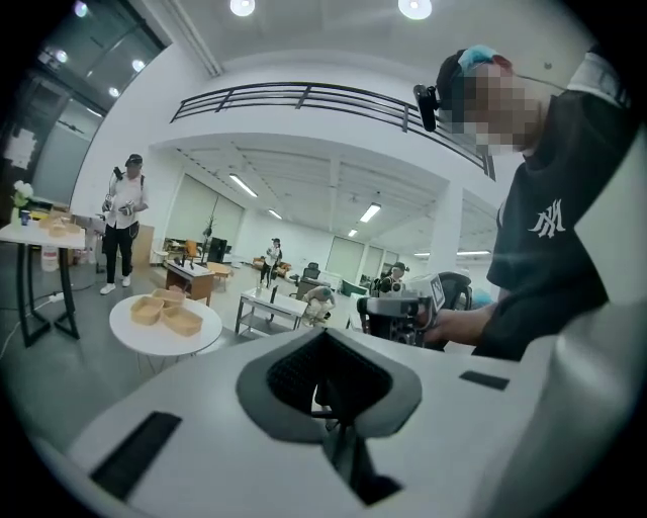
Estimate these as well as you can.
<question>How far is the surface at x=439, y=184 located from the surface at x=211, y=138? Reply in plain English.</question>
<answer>distance from the surface at x=439, y=184 to the surface at x=211, y=138 is roughly 3.26 meters</answer>
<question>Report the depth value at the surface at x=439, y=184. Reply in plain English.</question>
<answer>The camera is separated from the surface at x=439, y=184 by 1.54 meters.</answer>
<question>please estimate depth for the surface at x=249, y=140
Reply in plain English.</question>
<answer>The z-distance from the camera to the surface at x=249, y=140 is 1.70 meters.</answer>
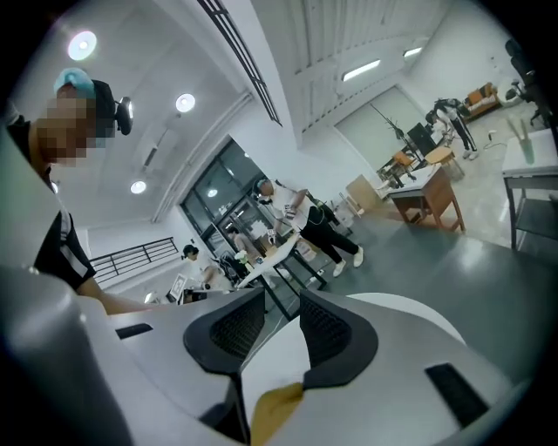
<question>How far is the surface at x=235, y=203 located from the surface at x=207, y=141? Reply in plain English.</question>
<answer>distance from the surface at x=235, y=203 to the surface at x=207, y=141 is roughly 2.28 meters</answer>
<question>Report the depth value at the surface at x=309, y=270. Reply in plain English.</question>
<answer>The camera is separated from the surface at x=309, y=270 by 1.56 meters.</answer>
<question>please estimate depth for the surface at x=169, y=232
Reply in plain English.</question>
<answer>The z-distance from the camera to the surface at x=169, y=232 is 4.67 meters.</answer>
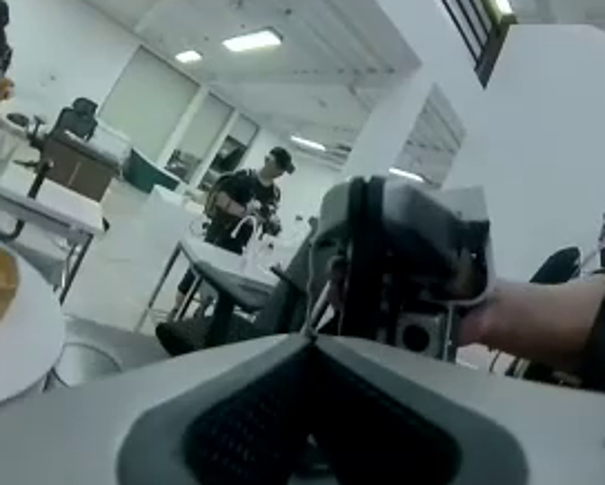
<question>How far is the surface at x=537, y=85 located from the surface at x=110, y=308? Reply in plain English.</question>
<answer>distance from the surface at x=537, y=85 to the surface at x=110, y=308 is roughly 3.92 meters</answer>
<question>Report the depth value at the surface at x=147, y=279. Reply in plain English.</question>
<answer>The camera is separated from the surface at x=147, y=279 by 3.04 meters.</answer>
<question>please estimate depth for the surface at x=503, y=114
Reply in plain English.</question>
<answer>The z-distance from the camera to the surface at x=503, y=114 is 2.56 meters.</answer>
